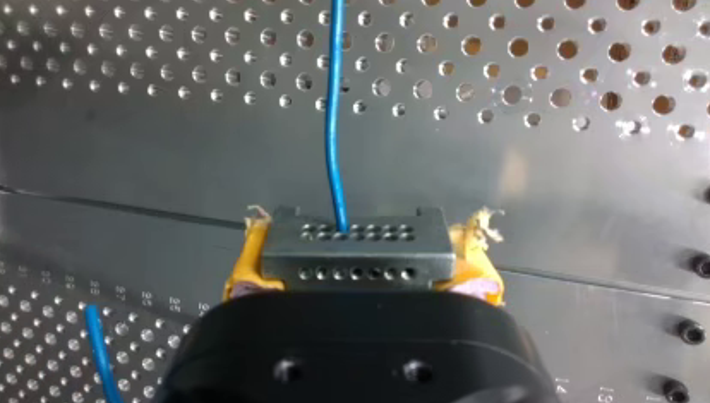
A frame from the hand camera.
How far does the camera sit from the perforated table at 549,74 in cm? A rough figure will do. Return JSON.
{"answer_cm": 22}

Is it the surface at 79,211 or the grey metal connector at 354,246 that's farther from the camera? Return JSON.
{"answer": "surface at 79,211"}

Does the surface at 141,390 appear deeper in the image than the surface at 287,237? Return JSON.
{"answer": true}

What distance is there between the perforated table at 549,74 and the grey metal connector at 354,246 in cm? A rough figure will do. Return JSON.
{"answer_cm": 15}

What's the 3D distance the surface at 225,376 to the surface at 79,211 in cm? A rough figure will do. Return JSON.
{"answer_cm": 30}

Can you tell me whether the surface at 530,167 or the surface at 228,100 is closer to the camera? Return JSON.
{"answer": "surface at 530,167"}

